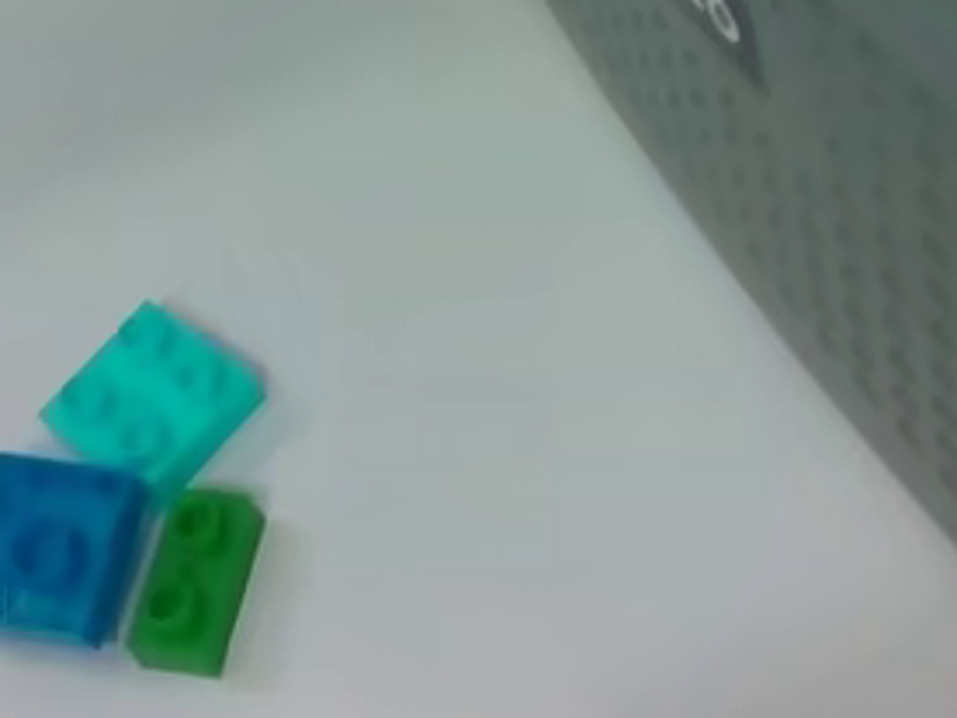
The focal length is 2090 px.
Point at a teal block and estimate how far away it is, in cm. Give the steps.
Location: (157, 400)
Opposite edges: (102, 462), (211, 342)
Apparent size = √((211 − 102)² + (462 − 342)²) = 162 px
Real size ≈ 3.1 cm
Depth = focal length × real size ÷ apparent size = 2090 × 3.1 ÷ 162 = 40.0 cm
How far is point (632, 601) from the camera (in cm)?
35.8
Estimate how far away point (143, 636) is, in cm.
37.0
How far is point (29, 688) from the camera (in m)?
0.380
